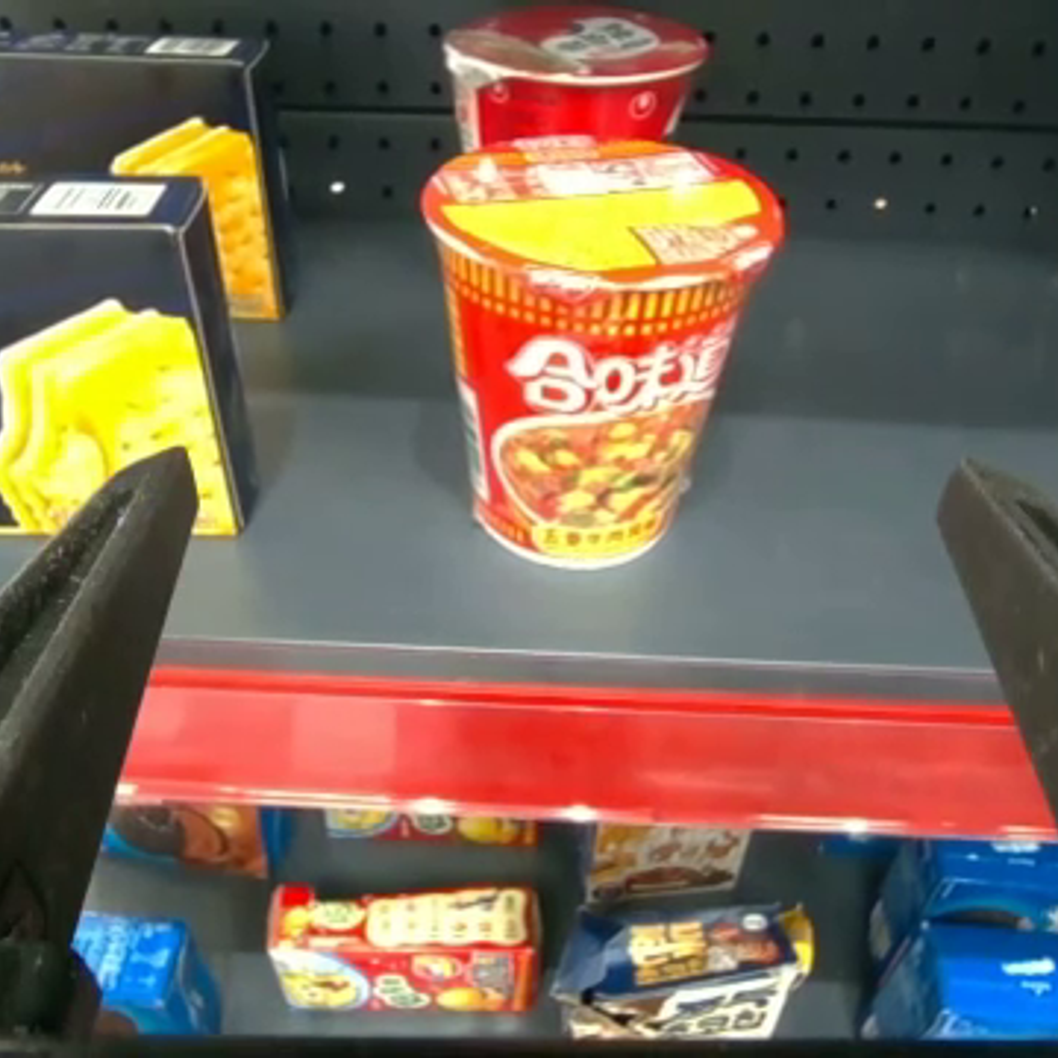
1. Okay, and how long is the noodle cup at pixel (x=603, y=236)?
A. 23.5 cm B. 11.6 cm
B
